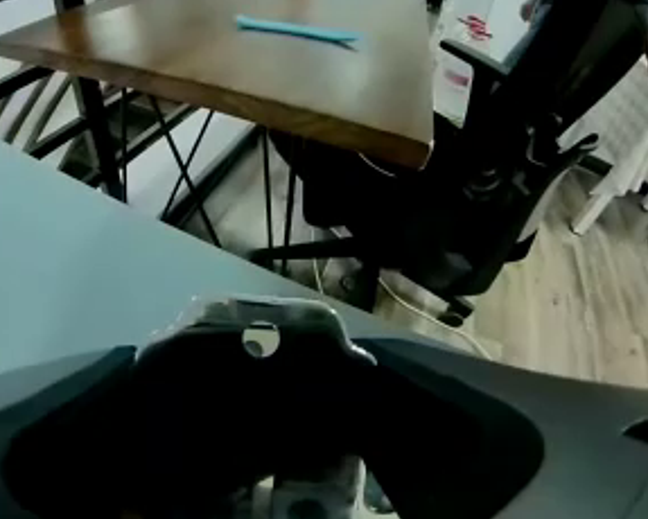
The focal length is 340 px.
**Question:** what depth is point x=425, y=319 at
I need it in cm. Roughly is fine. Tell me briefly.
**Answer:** About 111 cm from the camera.

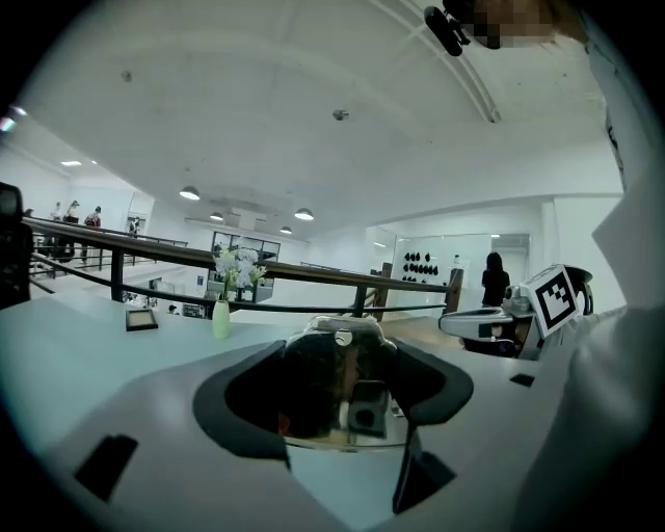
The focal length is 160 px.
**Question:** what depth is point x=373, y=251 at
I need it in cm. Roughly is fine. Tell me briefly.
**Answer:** About 382 cm from the camera.

